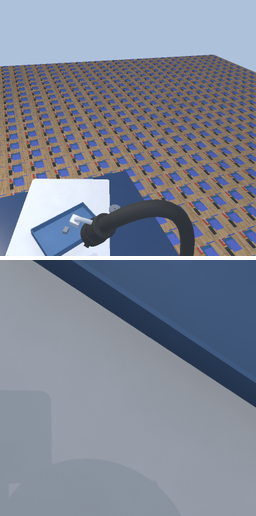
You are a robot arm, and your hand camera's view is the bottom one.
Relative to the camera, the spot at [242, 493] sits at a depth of 23.9 cm.
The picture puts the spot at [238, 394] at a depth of 24.3 cm.
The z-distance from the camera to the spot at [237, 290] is 25.2 cm.
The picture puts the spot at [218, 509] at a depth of 23.6 cm.
